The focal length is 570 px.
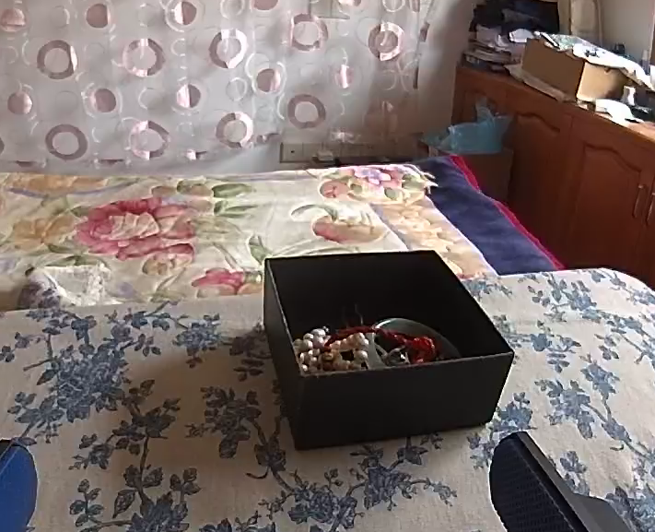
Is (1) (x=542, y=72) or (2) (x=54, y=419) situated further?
(1) (x=542, y=72)

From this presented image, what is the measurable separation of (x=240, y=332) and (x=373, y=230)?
87.9 cm

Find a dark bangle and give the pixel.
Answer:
(372, 346)

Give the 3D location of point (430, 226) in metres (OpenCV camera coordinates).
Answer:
(0.246, -0.094, 1.330)

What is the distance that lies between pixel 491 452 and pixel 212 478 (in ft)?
0.546

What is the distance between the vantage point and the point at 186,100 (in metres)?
2.056

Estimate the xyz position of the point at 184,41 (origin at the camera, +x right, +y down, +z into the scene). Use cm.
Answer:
(-51.5, -84.4, 195.1)

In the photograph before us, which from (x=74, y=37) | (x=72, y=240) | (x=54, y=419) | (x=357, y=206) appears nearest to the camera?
(x=54, y=419)

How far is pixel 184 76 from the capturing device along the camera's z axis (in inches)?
79.23

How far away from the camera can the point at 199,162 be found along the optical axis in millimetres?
2189

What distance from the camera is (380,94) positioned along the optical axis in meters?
2.244

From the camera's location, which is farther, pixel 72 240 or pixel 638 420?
pixel 72 240

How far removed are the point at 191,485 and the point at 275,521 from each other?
0.051m

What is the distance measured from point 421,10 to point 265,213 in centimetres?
134.5

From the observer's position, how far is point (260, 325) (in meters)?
0.420

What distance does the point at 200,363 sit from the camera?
1.231ft

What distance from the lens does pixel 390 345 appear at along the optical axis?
356 millimetres

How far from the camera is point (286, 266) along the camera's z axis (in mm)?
392
